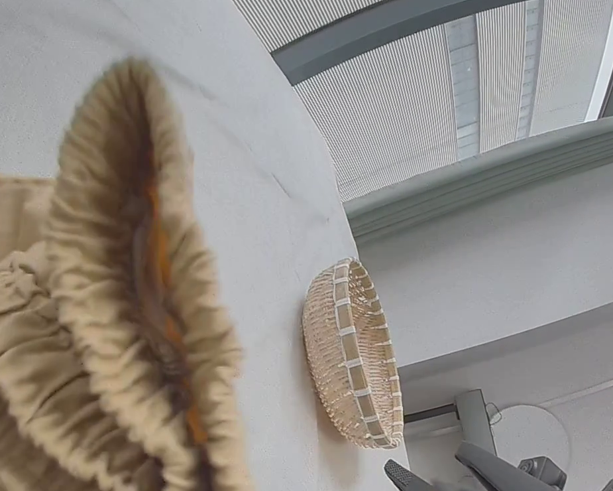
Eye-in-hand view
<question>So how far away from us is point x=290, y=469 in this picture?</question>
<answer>0.27 m</answer>
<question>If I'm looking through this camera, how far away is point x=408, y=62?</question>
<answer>1.23 m</answer>
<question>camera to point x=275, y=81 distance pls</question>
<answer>0.91 m</answer>
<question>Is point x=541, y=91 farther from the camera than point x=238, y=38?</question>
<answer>Yep</answer>
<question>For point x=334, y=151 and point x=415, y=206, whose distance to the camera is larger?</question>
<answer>Point x=415, y=206</answer>
